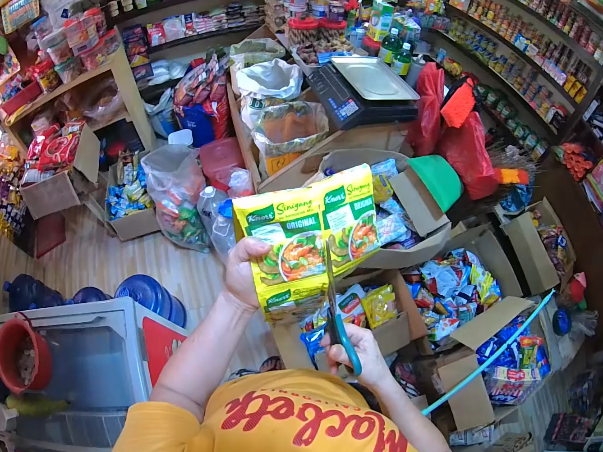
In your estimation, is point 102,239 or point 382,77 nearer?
point 382,77

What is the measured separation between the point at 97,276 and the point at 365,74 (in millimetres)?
1727

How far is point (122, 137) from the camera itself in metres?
1.474

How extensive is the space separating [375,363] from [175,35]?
1859 mm

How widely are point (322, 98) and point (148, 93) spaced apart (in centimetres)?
131.6

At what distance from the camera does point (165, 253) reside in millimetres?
1433

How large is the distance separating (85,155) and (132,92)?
548 millimetres

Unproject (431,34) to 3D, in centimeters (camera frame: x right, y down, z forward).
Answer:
(120.6, -174.3, 186.5)

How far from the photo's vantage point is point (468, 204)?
2.968 feet

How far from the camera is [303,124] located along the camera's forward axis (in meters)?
1.112

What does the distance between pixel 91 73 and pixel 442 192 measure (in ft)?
5.881

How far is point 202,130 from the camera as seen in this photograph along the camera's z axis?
151.9 cm

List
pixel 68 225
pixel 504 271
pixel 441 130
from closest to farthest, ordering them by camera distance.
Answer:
pixel 441 130, pixel 504 271, pixel 68 225

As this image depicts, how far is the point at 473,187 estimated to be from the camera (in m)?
0.765

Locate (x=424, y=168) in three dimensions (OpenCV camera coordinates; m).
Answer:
(0.435, -0.203, 0.893)

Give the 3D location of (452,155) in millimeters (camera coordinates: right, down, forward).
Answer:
(570, -266, 908)

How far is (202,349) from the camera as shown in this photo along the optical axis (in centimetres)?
31.7

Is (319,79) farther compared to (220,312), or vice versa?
(319,79)

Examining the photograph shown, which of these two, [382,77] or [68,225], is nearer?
[382,77]

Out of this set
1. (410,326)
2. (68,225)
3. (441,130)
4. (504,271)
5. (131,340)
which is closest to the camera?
(131,340)

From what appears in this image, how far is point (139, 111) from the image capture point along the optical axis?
55.94 inches

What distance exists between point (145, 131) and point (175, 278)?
0.974 meters

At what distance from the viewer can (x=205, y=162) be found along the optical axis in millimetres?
1427
